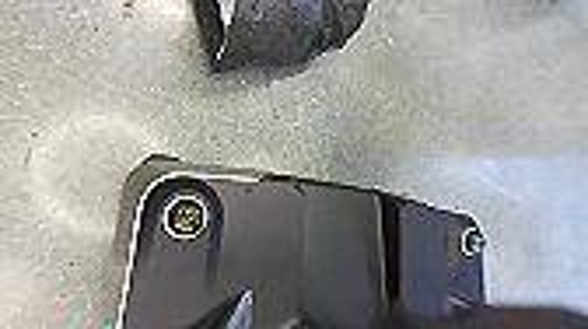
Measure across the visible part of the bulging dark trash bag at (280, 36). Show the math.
Actual size ≈ 30.1 cm
Endpoints: (204, 36), (348, 36)
Size in the image = 348 − 204 = 144 px
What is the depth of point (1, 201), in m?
0.552
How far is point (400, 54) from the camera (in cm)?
96.0
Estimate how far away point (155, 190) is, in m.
0.391
